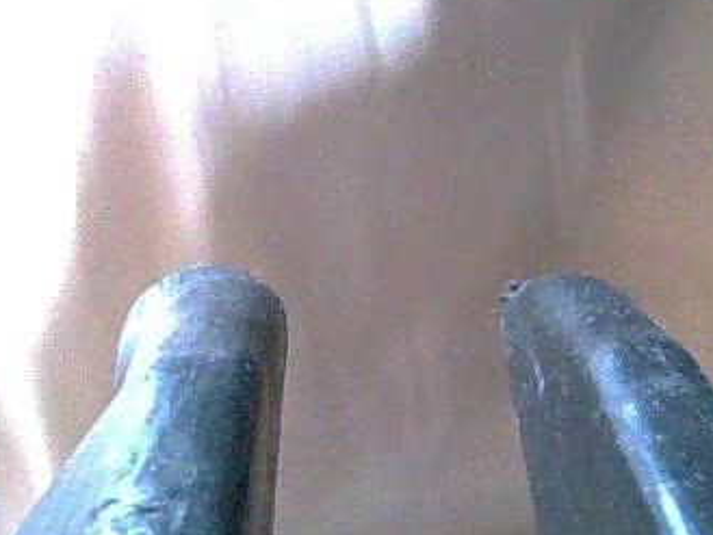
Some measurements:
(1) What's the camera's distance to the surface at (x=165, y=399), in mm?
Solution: 69 mm
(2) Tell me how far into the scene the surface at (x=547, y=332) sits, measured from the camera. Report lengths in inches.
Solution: 3.4 in
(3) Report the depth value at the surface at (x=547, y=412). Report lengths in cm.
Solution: 8.6 cm
